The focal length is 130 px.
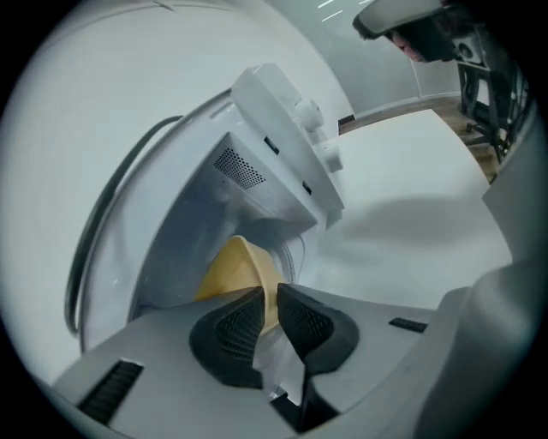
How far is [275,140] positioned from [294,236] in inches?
5.85

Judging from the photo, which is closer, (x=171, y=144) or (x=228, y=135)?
(x=171, y=144)

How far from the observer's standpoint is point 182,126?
0.253ft

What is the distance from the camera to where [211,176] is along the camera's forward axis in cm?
17.0

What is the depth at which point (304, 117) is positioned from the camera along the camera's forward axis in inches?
4.80

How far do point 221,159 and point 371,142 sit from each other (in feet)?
1.049

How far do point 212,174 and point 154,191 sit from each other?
0.345 feet

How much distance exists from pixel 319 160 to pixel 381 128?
26.8cm

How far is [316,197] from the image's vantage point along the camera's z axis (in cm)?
19.8

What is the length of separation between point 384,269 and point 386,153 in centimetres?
23.0

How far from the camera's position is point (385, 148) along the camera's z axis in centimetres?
20.5

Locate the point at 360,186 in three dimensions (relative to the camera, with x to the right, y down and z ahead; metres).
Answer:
(0.166, -0.063, 0.219)

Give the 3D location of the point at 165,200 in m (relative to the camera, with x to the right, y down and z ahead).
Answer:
(-0.078, -0.014, 0.076)

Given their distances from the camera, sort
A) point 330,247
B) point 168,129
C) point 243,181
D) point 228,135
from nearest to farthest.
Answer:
1. point 168,129
2. point 228,135
3. point 243,181
4. point 330,247

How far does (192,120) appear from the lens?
0.083m

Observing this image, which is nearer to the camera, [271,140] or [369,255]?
[271,140]

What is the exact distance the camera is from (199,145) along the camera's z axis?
0.092m

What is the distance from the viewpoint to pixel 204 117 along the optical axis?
0.092 metres

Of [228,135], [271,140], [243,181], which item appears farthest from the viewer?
[243,181]

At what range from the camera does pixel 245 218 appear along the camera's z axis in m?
0.266

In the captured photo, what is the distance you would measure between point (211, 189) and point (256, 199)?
0.266ft

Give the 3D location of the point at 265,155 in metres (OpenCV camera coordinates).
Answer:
(-0.010, -0.069, 0.132)

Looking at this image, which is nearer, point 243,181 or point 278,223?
point 243,181
